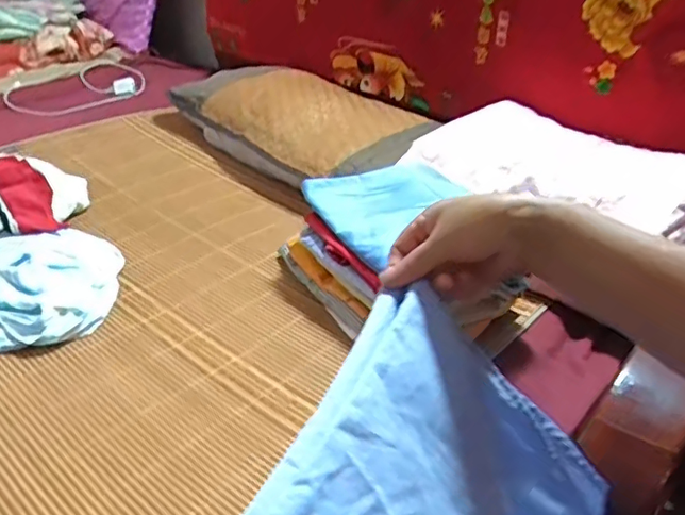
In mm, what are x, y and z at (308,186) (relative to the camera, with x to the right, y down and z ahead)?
(-45, -94, 812)

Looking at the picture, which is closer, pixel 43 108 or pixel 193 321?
pixel 193 321

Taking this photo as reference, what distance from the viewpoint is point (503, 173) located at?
0.898m

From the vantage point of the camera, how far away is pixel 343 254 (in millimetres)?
739

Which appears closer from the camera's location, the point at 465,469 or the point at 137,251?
the point at 465,469

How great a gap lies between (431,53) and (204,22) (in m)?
0.780

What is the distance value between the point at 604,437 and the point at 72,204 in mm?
825

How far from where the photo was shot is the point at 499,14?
3.513 feet

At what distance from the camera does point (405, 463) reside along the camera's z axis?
1.299 feet

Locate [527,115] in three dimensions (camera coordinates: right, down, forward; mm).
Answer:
(321, -247, 1058)

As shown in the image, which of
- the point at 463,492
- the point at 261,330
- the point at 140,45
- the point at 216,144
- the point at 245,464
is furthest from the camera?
the point at 140,45

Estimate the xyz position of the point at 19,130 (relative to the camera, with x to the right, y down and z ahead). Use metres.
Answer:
(-0.682, -0.268, 1.286)

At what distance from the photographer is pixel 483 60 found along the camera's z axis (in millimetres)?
1133

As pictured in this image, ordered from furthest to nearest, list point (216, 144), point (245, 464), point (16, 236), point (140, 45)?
point (140, 45) > point (216, 144) > point (16, 236) > point (245, 464)

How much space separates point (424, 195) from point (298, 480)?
0.512m

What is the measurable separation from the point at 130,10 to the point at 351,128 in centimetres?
93.1

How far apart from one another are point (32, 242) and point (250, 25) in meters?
0.880

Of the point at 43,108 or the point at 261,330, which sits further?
the point at 43,108

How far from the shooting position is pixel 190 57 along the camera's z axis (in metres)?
1.775

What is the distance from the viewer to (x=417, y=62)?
1.227 m

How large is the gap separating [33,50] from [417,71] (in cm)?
101.3

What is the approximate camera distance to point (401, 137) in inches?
43.53

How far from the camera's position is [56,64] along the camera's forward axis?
1.605 m
